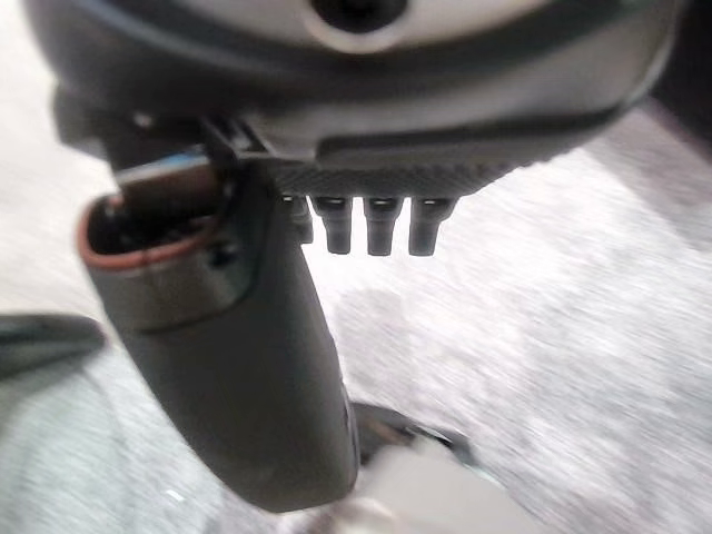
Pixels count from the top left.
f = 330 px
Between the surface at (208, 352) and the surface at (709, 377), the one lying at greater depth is the surface at (709, 377).
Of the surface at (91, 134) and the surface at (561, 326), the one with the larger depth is the surface at (561, 326).
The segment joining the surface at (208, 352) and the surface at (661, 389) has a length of 53.1 cm.
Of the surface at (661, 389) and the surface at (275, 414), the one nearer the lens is the surface at (275, 414).
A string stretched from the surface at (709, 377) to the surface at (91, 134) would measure 59.0 cm.
